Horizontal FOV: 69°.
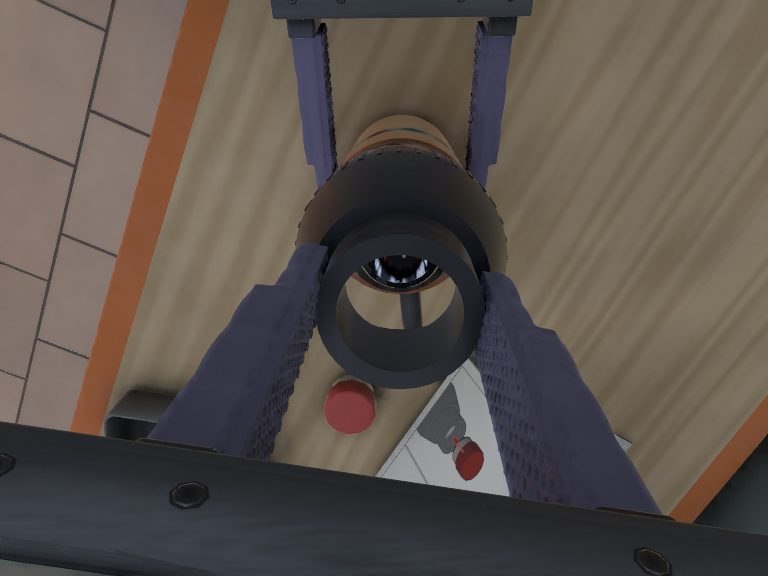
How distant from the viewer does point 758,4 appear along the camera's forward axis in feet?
1.32

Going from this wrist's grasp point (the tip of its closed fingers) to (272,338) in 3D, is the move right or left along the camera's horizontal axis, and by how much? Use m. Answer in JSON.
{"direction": "left", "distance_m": 0.032}

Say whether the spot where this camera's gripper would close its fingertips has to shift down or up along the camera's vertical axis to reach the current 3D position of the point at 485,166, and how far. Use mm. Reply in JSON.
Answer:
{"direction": "up", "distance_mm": 74}

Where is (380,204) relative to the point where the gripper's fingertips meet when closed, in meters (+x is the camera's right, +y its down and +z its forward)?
(-0.007, -0.030, -0.007)

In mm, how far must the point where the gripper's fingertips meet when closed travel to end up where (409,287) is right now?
70

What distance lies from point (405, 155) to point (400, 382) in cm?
8.9

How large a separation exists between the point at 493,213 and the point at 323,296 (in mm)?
83

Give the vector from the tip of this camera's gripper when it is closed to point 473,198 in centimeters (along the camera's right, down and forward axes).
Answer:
(2.8, -3.5, 0.9)

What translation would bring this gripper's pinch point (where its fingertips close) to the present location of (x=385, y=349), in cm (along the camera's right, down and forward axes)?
(-0.6, 2.3, 0.0)

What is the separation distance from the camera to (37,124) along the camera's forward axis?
1219 mm

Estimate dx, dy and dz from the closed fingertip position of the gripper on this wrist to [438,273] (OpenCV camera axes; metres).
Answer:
(0.021, -0.007, 0.067)

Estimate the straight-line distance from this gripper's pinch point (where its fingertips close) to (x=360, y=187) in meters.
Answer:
0.04

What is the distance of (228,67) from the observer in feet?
1.41

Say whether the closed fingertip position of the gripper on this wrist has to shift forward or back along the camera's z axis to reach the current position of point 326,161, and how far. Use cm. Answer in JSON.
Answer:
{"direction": "forward", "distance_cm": 13.5}

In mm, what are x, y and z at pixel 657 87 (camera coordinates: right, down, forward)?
(207, -152, 426)

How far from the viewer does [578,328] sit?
501 millimetres

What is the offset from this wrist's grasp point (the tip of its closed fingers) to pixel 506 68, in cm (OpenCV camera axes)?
(6.0, -11.9, 9.6)

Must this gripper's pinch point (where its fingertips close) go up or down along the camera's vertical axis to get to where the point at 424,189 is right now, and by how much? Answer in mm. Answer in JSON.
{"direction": "up", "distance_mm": 36}

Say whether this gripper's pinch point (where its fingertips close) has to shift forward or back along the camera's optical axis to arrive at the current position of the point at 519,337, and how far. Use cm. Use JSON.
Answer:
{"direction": "back", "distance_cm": 5.4}

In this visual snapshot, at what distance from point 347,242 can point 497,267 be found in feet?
0.21
